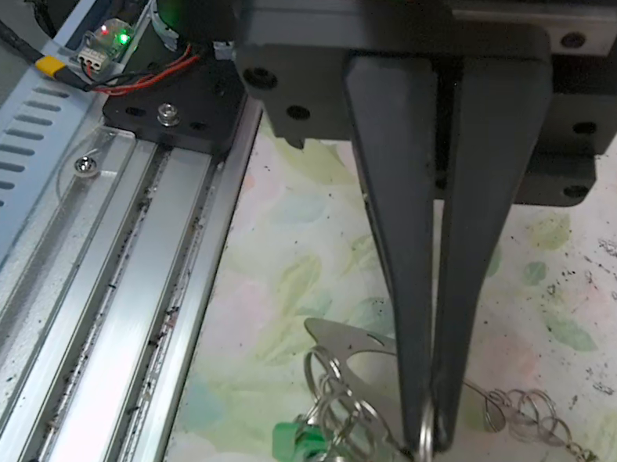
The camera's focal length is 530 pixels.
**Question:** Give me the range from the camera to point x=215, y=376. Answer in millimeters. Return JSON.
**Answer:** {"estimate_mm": 257}

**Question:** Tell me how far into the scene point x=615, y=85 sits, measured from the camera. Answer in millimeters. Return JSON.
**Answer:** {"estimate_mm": 124}

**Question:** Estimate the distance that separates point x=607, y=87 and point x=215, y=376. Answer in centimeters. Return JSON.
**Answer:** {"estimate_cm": 20.3}

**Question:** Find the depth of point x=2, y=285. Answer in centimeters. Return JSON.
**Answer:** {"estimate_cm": 27.5}

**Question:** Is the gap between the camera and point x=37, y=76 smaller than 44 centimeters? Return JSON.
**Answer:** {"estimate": true}

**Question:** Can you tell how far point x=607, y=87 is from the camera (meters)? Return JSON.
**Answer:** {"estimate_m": 0.124}

